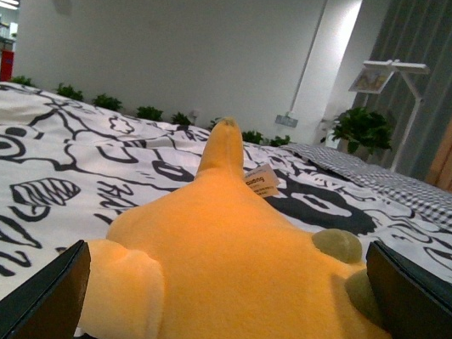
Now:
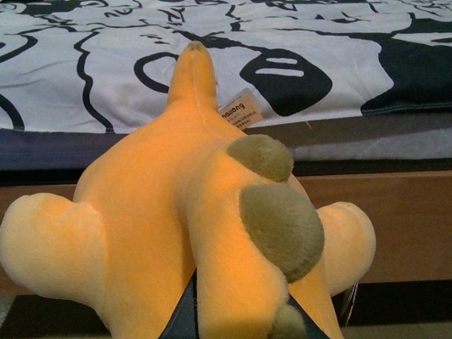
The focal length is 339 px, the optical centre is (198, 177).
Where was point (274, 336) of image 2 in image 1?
on the gripper
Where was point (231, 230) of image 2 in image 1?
moved
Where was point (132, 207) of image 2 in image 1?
moved
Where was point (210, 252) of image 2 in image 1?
moved
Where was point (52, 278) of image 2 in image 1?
moved
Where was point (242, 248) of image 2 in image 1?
moved
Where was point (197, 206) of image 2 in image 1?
moved
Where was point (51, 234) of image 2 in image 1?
moved
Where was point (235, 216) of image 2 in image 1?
moved
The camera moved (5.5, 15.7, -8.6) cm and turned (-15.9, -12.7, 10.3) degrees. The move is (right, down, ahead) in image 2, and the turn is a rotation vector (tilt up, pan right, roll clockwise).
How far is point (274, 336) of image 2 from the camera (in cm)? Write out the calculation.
Match in image 1: it moves with the camera, so can't triangulate
Depth ≈ 6.2 cm
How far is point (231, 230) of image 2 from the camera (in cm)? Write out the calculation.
Match in image 1: it moved, so can't triangulate
Depth ≈ 7.0 cm
